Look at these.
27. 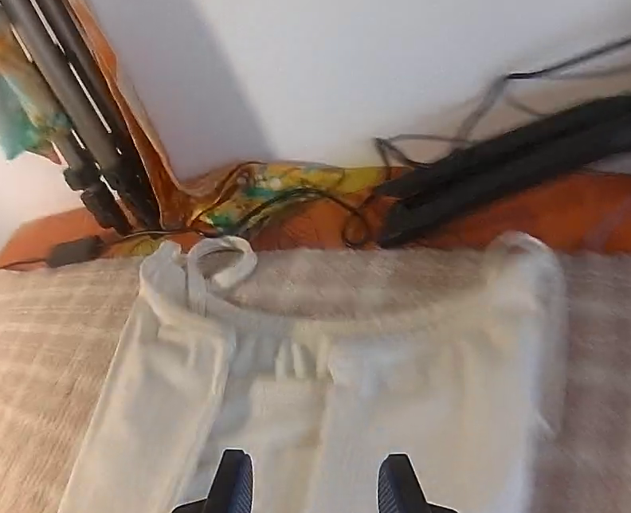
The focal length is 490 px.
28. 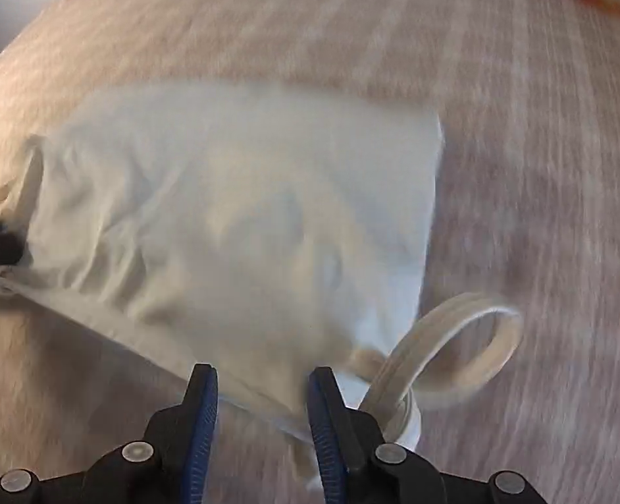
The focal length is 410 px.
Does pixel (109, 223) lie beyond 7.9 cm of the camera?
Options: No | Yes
Yes
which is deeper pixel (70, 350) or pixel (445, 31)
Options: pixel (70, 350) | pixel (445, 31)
pixel (445, 31)
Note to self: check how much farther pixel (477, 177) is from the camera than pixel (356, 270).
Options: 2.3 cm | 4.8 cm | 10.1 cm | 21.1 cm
4.8 cm
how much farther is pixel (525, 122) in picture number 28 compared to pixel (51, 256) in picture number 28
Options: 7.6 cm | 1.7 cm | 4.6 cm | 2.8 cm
2.8 cm
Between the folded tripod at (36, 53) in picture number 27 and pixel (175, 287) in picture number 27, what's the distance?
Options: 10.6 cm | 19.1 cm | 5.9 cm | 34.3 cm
19.1 cm
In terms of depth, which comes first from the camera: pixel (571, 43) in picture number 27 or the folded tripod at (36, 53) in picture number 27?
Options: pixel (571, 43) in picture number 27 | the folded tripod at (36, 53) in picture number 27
pixel (571, 43) in picture number 27
